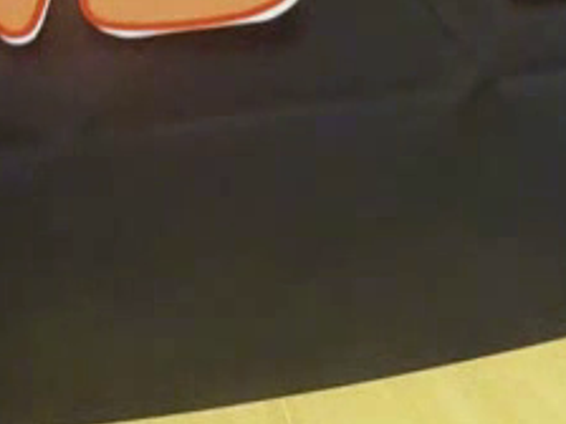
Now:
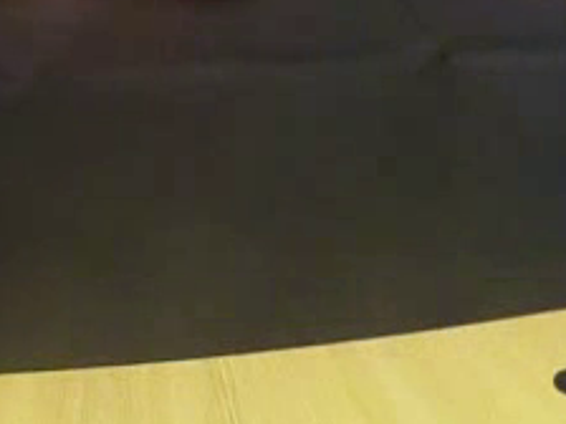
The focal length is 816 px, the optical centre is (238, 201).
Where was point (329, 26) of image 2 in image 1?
[371, 61]
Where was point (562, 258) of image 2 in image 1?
out of view
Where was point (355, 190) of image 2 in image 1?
[409, 223]
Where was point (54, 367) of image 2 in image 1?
[118, 417]
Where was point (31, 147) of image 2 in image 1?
[80, 203]
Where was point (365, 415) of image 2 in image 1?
out of view
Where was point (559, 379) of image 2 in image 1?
out of view
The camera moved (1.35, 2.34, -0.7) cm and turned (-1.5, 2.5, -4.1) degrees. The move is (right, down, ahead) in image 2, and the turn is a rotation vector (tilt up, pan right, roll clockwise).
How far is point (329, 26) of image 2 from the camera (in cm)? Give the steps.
Same point in image 1: (371, 61)
Lens distortion: too large to triangulate
Depth by eye ≈ 61.0 cm
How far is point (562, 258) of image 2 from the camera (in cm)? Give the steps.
Same point in image 1: out of view, so can't triangulate
Depth by eye ≈ 74.5 cm
